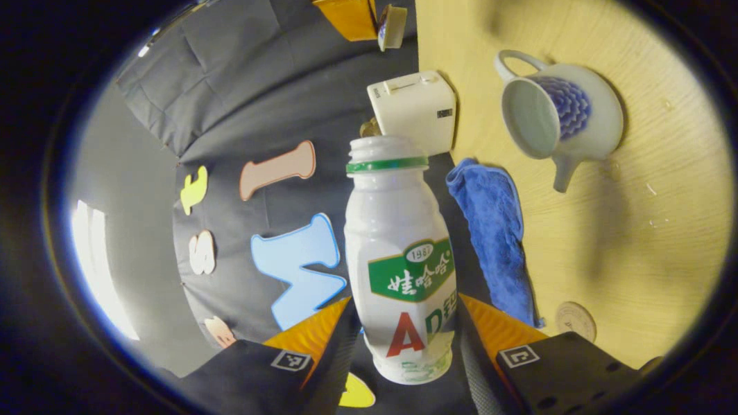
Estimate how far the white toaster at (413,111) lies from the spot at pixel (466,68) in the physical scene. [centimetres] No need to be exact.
14 cm

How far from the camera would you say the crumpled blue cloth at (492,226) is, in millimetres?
360 mm

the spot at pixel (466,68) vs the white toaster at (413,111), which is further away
the white toaster at (413,111)

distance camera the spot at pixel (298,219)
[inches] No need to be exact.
27 in

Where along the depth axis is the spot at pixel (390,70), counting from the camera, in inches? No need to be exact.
26 in

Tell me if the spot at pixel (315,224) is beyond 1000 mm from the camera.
no

